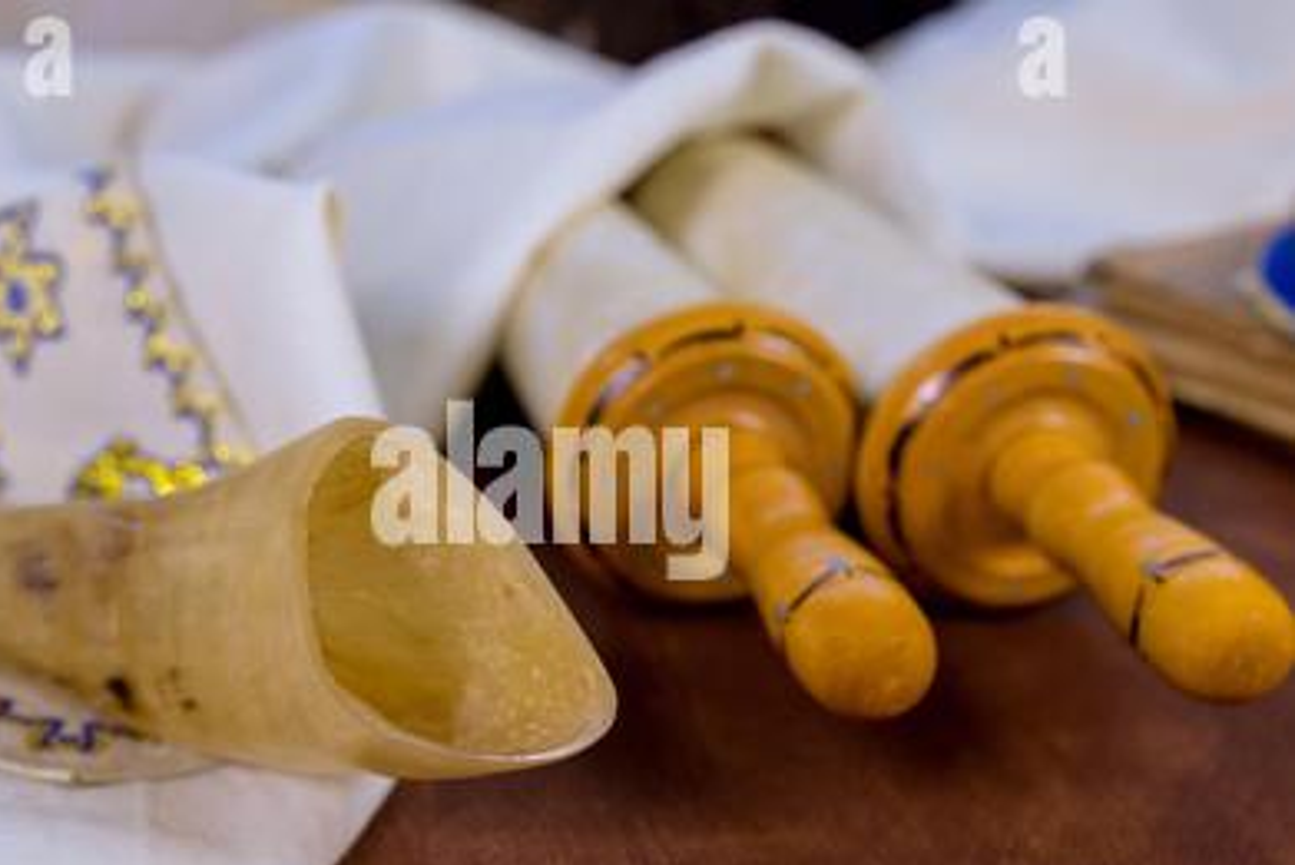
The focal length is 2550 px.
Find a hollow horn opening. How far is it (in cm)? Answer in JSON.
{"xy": [445, 628], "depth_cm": 39.0}
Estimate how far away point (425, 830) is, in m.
0.418
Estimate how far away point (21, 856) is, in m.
0.386
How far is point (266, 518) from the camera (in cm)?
37.7
